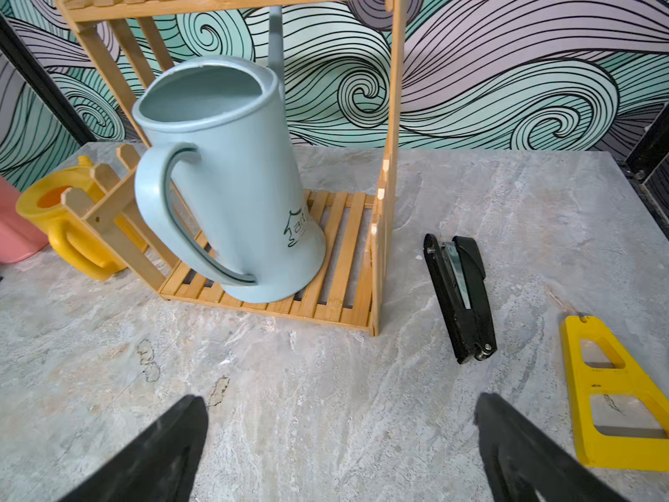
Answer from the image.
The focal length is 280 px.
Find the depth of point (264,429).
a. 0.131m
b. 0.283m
b
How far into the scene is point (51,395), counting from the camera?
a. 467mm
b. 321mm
b
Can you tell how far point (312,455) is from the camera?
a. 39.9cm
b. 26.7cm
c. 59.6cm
b
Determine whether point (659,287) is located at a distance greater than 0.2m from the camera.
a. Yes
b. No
a
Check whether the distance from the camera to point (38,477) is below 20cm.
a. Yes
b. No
b
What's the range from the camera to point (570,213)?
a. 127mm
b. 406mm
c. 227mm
b
